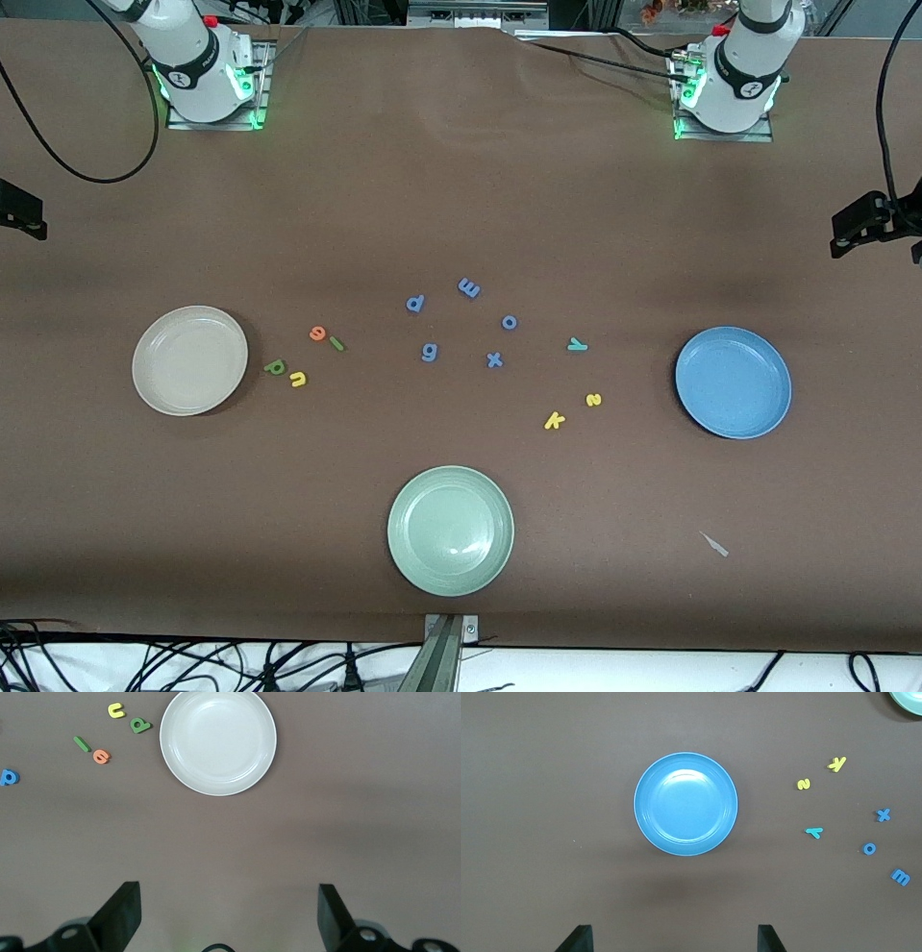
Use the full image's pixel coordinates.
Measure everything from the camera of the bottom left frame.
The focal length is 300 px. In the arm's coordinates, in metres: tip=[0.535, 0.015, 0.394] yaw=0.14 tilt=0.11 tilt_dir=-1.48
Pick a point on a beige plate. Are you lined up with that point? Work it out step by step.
Beige plate: at (218, 737)
Spot straight below the gripper: (245, 764)
Error right in the image: about -0.045 m
Error up in the image: about 0.051 m
Image right, in the arm's axes = (cos(yaw), sin(yaw)) = (cos(0.14), sin(0.14)) = (0.990, 0.140)
Image up, in the arm's axes = (-sin(yaw), cos(yaw)) = (-0.140, 0.990)
Move = error right * image right + error up * image up = -0.045 * (0.990, 0.140) + 0.051 * (-0.140, 0.990) = (-0.052, 0.044) m
New position = tip + move = (0.535, 0.015) + (-0.052, 0.044) = (0.483, 0.059) m
Length of the move = sqrt((-0.052)^2 + 0.044^2) = 0.068 m
Lined up (within 0.02 m)? 0.068 >= 0.02, so no
